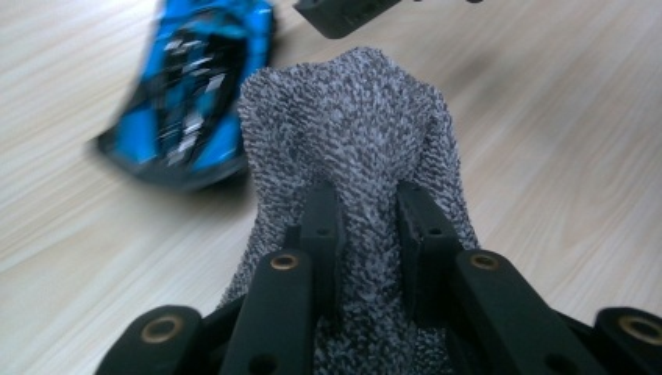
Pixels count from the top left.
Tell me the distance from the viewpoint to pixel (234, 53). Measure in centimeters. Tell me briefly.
From the lens, pixel (234, 53) is about 18.5 centimeters away.

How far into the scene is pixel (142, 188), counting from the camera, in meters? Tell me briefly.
Pixel (142, 188) has a depth from the camera of 0.177 meters.

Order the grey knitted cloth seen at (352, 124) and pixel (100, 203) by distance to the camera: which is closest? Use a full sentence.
Between the grey knitted cloth seen at (352, 124) and pixel (100, 203), the one closer to the camera is the grey knitted cloth seen at (352, 124).

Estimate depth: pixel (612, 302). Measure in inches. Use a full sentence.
From the viewpoint of this photo, pixel (612, 302) is 7.4 inches away.

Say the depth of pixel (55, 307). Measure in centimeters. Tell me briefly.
The camera sees pixel (55, 307) at a depth of 15.2 centimeters.

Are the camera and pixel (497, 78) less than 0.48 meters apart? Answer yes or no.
yes

